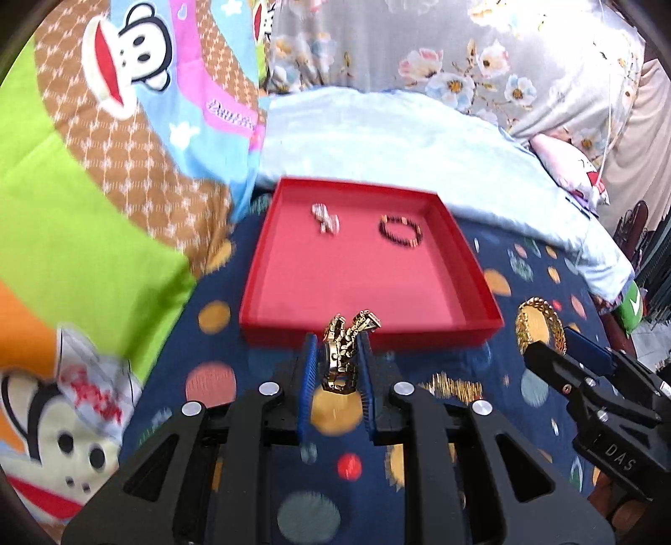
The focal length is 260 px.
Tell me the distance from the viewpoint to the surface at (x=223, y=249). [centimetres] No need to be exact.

31

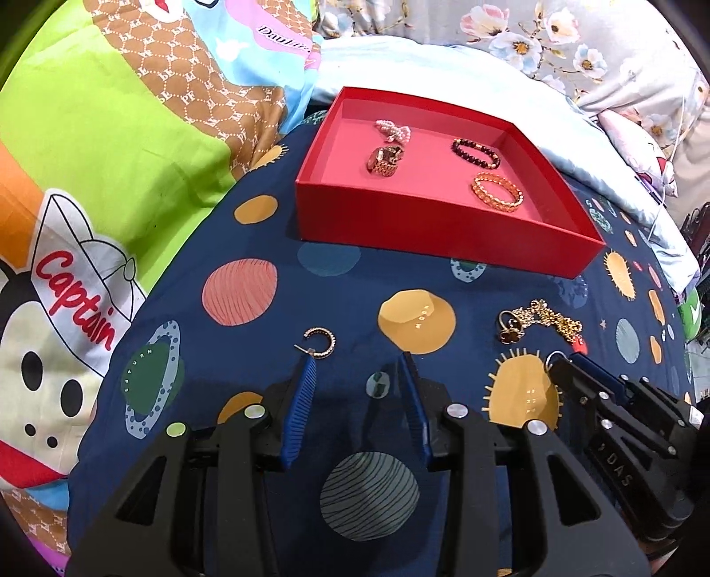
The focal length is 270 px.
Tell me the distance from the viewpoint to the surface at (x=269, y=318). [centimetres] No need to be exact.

15

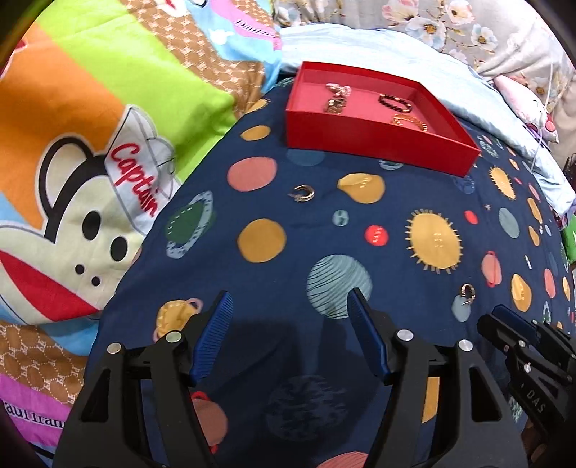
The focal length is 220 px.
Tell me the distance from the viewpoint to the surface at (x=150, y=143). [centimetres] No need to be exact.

16

